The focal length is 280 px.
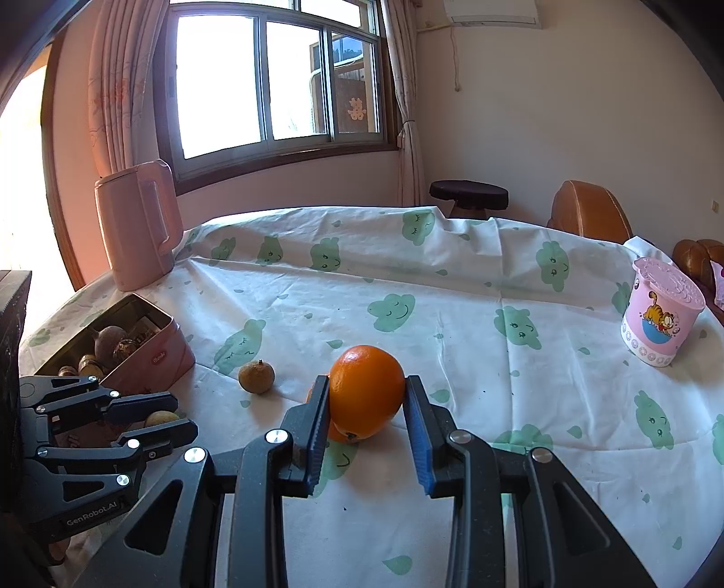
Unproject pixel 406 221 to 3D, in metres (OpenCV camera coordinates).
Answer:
(0.052, -0.114, 0.337)

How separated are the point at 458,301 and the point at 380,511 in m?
0.213

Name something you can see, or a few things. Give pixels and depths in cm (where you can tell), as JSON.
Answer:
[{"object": "pink kettle", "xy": [135, 222], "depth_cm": 32.6}, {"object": "cartoon cup", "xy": [660, 311]}, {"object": "orange", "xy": [366, 391], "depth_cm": 10.4}]

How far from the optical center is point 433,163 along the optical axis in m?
2.138

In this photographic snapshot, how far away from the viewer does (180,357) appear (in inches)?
7.95

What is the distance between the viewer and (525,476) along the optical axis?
6.0 centimetres

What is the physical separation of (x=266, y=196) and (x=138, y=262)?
1.056m

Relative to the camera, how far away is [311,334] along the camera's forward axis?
24.6cm

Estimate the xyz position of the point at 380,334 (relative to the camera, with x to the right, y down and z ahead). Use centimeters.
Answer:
(1.4, 1.9, 24.1)

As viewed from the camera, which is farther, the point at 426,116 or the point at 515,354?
the point at 426,116

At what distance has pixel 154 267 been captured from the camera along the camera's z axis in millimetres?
379

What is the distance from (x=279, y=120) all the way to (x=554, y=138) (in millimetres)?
1957

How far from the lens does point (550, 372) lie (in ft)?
0.602

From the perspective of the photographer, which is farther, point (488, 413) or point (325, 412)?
point (488, 413)

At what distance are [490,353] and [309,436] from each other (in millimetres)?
176

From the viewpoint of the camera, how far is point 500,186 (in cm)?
191.7

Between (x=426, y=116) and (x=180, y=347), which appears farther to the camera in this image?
(x=426, y=116)

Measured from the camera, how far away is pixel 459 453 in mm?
69
